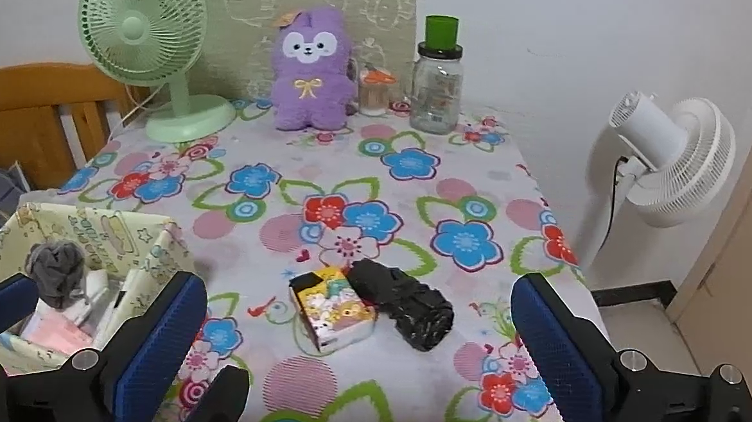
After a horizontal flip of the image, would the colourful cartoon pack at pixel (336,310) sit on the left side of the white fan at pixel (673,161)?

No

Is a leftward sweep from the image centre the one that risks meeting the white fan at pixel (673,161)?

No

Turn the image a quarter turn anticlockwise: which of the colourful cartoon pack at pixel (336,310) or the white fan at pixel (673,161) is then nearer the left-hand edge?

The white fan

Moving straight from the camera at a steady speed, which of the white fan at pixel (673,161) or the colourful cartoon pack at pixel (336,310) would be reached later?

The white fan

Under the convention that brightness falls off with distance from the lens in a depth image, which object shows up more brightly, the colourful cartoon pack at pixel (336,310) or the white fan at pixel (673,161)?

The colourful cartoon pack

